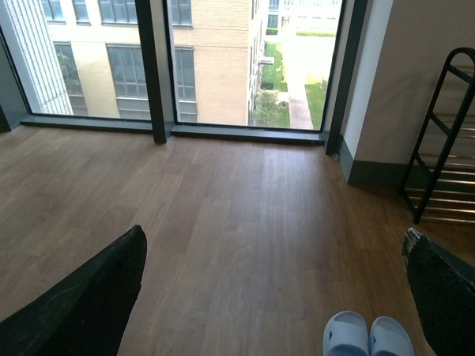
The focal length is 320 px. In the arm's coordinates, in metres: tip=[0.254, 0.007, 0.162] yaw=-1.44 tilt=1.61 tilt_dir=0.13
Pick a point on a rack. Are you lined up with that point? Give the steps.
Rack: pixel (447, 186)
Where the gripper would land if lowered straight down: (271, 237)
Gap right in the image: about 0.055 m
Gap up in the image: about 0.004 m
Image right, in the arm's axes = (cos(yaw), sin(yaw)) = (cos(-1.44), sin(-1.44)) = (0.130, -0.991)
Image up, in the arm's axes = (-sin(yaw), cos(yaw)) = (0.991, 0.130)
Move = gap right * image right + gap up * image up = 0.055 * (0.130, -0.991) + 0.004 * (0.991, 0.130) = (0.011, -0.054) m
Goal = tip + move = (0.254, 0.007) + (0.011, -0.054) = (0.265, -0.047) m
Length of the move = sqrt(0.011^2 + (-0.054)^2) = 0.055 m
Lined up (within 0.02 m)? 0.055 >= 0.02, so no
